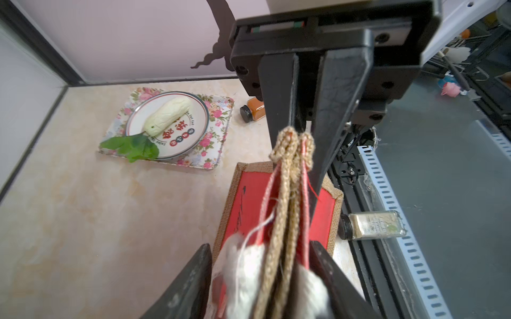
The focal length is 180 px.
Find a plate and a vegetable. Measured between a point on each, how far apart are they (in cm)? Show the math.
Plate: at (180, 137), depth ~ 44.4 cm
Vegetable: at (176, 106), depth ~ 44.2 cm
Gap across the image ~ 7.2 cm
Depth gap = 44.4 - 44.2 = 0.2 cm
Straight-line distance = sqrt(gap across the image**2 + depth gap**2) = sqrt(7.2**2 + 0.2**2) = 7.2 cm
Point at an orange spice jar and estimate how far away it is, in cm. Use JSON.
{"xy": [252, 112], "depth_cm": 45.7}
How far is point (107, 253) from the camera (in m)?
0.331
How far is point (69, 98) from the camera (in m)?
0.514
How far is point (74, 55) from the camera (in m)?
0.539
